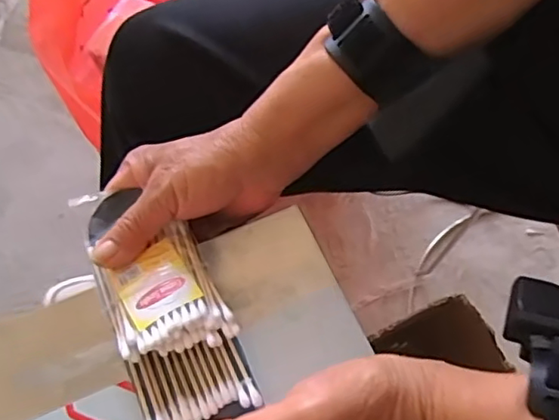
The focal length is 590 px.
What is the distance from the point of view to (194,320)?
12.27 inches

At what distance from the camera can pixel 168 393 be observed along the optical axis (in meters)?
0.311

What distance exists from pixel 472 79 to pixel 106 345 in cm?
23.8

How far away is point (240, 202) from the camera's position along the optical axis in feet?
1.136

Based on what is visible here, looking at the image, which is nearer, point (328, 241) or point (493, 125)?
point (493, 125)

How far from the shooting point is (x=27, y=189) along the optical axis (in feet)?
2.856

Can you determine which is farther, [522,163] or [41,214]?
[41,214]

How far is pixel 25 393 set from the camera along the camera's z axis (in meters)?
0.311

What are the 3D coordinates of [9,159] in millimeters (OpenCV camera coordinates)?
(-409, -77, 898)

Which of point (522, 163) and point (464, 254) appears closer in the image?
point (522, 163)

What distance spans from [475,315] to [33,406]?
436mm

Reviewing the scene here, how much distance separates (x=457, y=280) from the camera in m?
0.830

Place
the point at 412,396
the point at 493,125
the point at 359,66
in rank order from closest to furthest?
1. the point at 412,396
2. the point at 359,66
3. the point at 493,125

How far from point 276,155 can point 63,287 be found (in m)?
0.528

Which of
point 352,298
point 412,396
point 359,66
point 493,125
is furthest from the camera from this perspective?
point 352,298

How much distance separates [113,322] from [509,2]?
0.265 m

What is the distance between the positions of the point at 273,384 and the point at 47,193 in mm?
660

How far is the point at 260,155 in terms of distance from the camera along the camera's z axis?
330 millimetres

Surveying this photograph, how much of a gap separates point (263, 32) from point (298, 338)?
0.635ft

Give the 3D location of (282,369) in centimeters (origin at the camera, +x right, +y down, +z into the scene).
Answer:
(0.1, 8.5, 31.4)

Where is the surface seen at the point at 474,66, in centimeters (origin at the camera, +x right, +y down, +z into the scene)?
(9.7, -7.2, 29.7)

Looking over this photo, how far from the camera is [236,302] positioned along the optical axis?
333 mm

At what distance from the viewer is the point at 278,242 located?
35.0 cm
